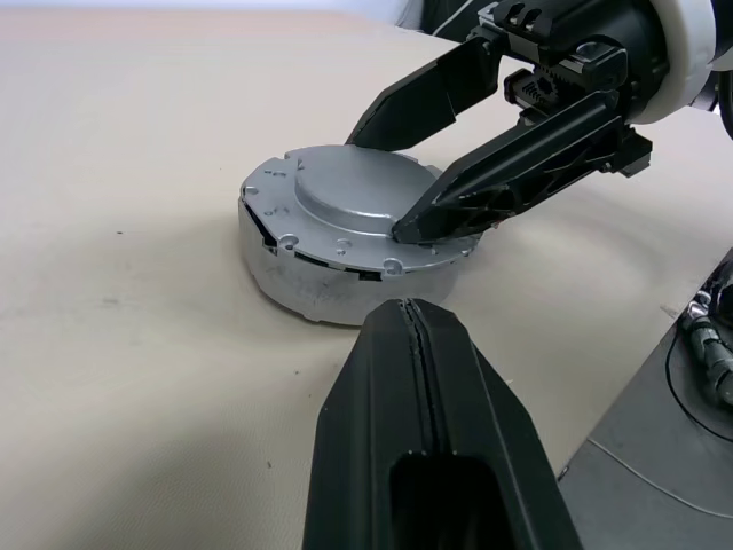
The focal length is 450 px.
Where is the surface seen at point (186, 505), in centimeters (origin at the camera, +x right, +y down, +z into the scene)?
(-4.3, 5.5, 10.7)

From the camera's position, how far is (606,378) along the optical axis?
0.539ft

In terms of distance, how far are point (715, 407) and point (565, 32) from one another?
3.979 ft

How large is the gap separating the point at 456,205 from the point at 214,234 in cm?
11.4

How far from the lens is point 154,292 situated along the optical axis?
0.167 meters

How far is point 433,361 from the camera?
69 millimetres

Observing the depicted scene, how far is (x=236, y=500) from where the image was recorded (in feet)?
0.359

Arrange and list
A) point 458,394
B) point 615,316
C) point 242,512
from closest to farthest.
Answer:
point 458,394, point 242,512, point 615,316

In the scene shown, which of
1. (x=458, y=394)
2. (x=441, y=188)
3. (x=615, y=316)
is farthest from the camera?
(x=615, y=316)

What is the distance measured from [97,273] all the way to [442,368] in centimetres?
15.3

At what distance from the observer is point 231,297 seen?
17.1cm

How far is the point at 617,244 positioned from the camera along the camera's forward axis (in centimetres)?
24.0

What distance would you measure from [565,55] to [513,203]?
5.0cm

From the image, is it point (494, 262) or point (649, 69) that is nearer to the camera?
point (649, 69)

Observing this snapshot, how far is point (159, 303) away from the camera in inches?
6.41

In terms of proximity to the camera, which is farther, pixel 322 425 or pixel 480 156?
pixel 480 156

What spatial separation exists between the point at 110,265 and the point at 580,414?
0.592ft

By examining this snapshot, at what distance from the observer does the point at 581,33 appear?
5.41 inches

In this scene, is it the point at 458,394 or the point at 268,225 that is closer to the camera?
the point at 458,394

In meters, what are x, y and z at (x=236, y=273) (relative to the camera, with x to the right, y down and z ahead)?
(-0.053, -0.002, 0.182)

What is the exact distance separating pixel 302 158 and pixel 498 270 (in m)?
0.100

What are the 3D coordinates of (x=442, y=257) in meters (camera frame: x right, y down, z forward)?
(0.025, -0.007, 0.151)

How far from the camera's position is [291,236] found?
149 millimetres
